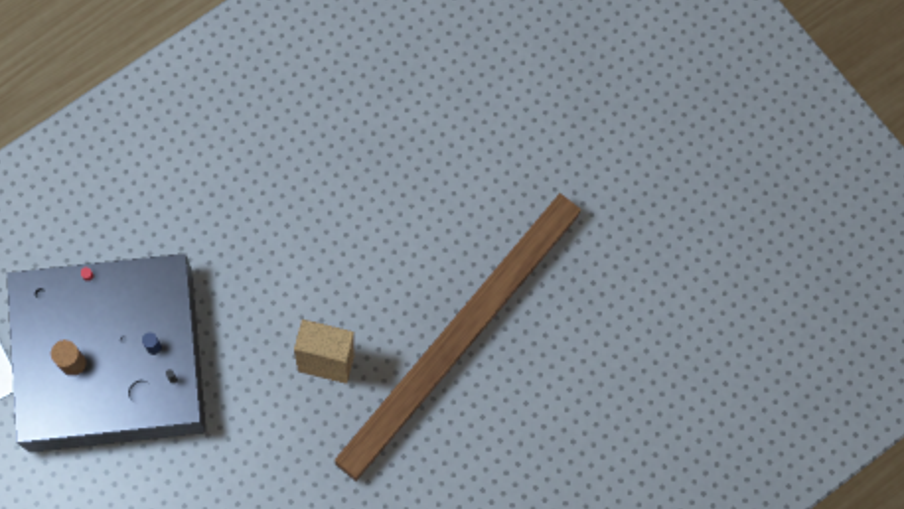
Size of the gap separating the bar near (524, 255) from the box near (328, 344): 3 cm
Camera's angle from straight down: 15°
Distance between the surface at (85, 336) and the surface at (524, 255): 30 cm
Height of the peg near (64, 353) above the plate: 3 cm
